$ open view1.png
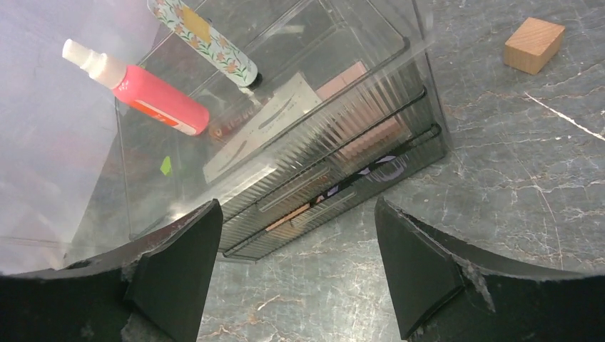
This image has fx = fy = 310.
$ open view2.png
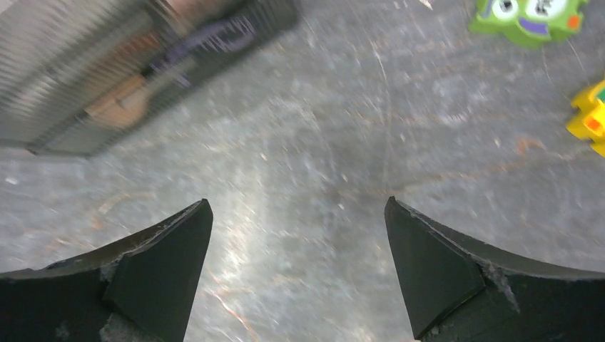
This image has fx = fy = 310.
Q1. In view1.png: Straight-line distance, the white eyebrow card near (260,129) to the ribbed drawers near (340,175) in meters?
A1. Approximately 0.104 meters.

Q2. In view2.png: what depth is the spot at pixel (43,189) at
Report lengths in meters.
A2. Approximately 0.307 meters.

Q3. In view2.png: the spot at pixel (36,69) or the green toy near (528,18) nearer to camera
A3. The spot at pixel (36,69).

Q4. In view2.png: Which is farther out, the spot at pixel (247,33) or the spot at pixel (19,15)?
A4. The spot at pixel (247,33).

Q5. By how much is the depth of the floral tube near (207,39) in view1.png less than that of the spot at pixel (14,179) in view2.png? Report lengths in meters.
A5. 0.080 meters.

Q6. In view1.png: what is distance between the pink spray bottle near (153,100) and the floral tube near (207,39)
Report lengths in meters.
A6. Approximately 0.073 meters.

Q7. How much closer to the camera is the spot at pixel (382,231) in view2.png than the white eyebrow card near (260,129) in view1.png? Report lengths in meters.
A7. 0.061 meters.

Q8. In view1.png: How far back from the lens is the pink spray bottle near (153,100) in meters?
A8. Approximately 0.262 meters.

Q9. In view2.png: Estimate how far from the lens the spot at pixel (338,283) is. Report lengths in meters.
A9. Approximately 0.259 meters.

